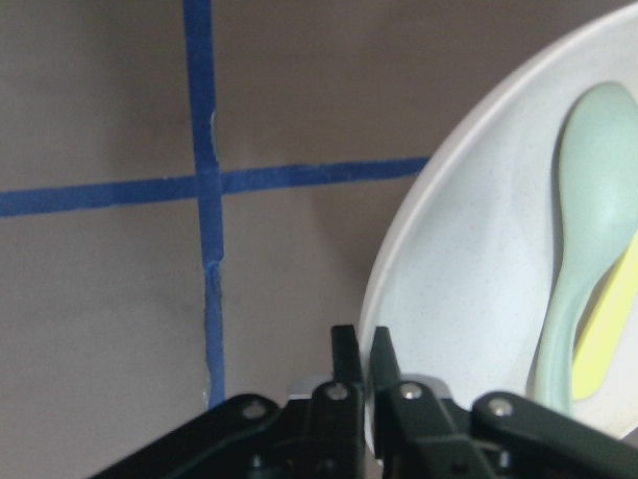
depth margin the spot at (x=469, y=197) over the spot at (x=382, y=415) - 1.6 inches
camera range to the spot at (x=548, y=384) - 8.2 inches
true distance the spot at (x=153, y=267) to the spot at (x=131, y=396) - 2.8 inches
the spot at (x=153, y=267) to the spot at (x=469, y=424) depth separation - 4.3 inches
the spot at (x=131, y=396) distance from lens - 9.4 inches
